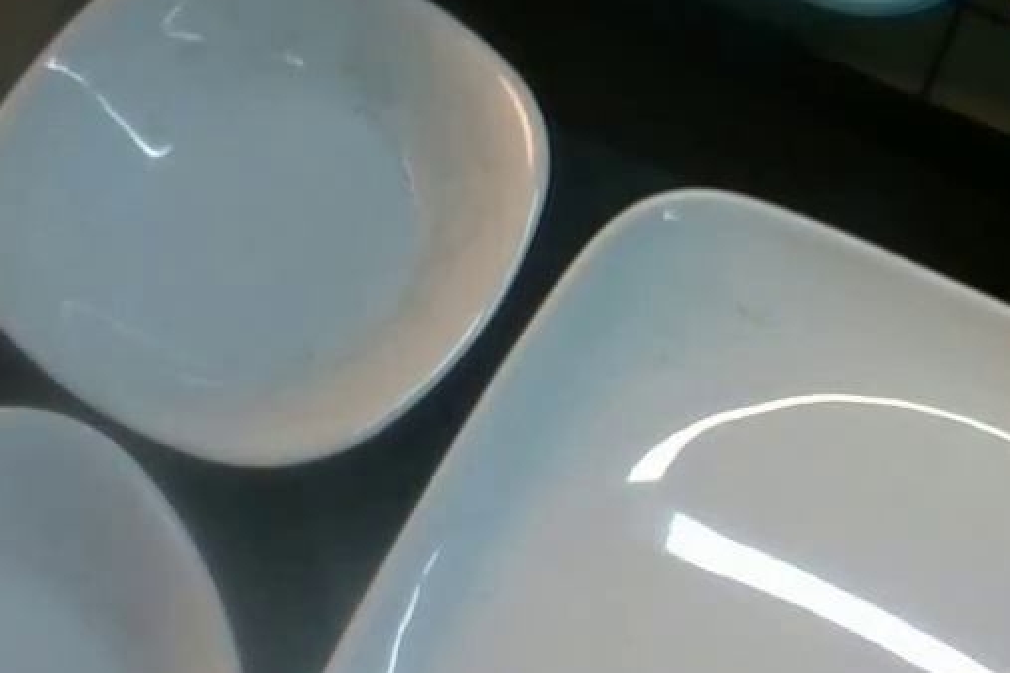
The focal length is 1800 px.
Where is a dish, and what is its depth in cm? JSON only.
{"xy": [250, 194], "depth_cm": 44.8}
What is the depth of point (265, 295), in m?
0.439
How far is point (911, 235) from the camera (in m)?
0.452
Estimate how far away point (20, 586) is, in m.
0.406
